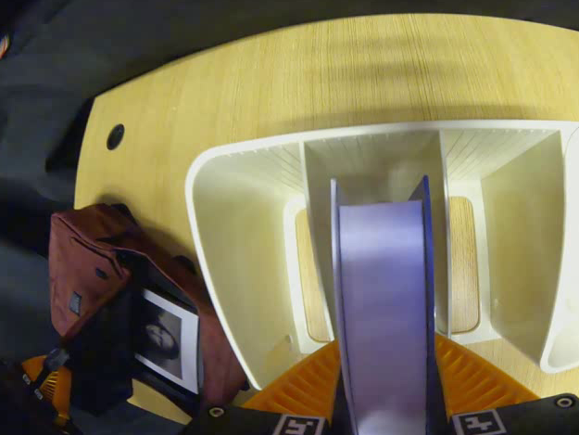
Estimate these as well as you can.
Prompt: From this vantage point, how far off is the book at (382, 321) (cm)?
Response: 10.5 cm

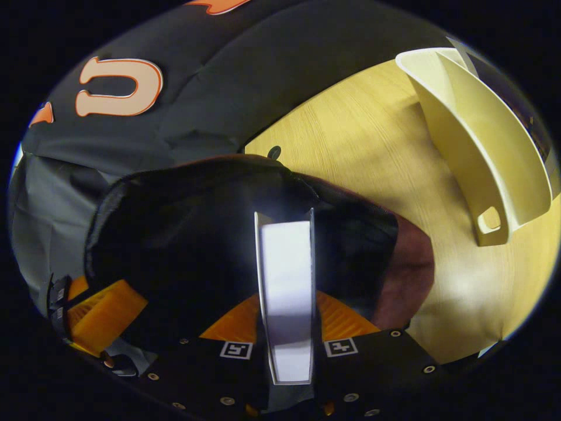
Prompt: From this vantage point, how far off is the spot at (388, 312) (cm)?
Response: 19.5 cm

